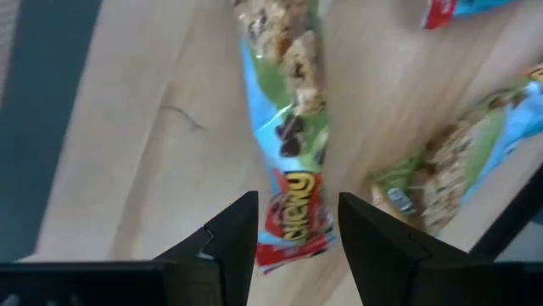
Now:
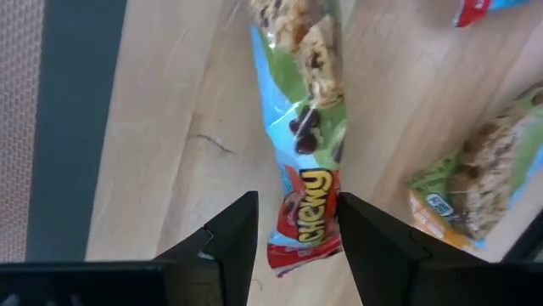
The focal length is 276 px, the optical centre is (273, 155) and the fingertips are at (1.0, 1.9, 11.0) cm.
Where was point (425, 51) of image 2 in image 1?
[397, 49]
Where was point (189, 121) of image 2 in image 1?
[163, 92]
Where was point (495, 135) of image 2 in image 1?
[454, 135]
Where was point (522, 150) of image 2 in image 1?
[477, 150]
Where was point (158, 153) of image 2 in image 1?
[128, 122]
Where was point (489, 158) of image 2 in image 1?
[447, 156]
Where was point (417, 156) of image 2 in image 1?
[384, 152]
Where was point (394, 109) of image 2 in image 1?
[364, 104]
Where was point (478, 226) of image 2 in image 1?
[432, 221]
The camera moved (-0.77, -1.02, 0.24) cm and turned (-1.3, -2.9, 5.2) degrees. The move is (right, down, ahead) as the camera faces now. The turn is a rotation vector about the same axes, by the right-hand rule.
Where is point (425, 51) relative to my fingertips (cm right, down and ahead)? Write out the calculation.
Same point in image 1: (397, 49)
Lens distortion: small
Without the rotation = (397, 49) rotated by (1.3, 2.9, -5.2) degrees = (405, 27)
Disparity in y = 27 - 51 = -24 px
Pixels from centre = 27 - 155 = -128 px
Depth = (focal length * move down - pixels from centre * move ahead) / disparity = (276 * (-1.02) - (-128) * 0.24) / (-24) = (-281.52 - (-30.72)) / (-24) = -250.8 / (-24) = 10.5 cm
Right of the camera = (x - centre x) * depth / focal length = (425 - 273) * 10.5 / 276 = 5.8 cm
Down from the camera = (y - centre y) * depth / focal length = (51 - 155) * 10.5 / 276 = -4.0 cm
From the fingertips = (right, down, depth) - fingertips = (5.8, -4.0, 10.5) - (1.0, 1.9, 11.0) = (4.8, -5.9, -0.5) cm
Between the fingers? no
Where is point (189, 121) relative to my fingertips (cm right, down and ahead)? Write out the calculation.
Same point in image 1: (163, 92)
Lens distortion: small
Without the rotation = (163, 92) rotated by (1.3, 2.9, -5.2) degrees = (173, 96)
Disparity in y = 96 - 121 = -25 px
Pixels from centre = 96 - 155 = -59 px
Depth = (focal length * move down - pixels from centre * move ahead) / disparity = (276 * (-1.02) - (-59) * 0.24) / (-25) = (-281.52 - (-14.16)) / (-25) = -267.36 / (-25) = 10.7 cm
Right of the camera = (x - centre x) * depth / focal length = (189 - 273) * 10.7 / 276 = -3.3 cm
Down from the camera = (y - centre y) * depth / focal length = (121 - 155) * 10.7 / 276 = -1.3 cm
From the fingertips = (right, down, depth) - fingertips = (-3.3, -1.3, 10.7) - (1.0, 1.9, 11.0) = (-4.3, -3.2, -0.3) cm
Between the fingers? no
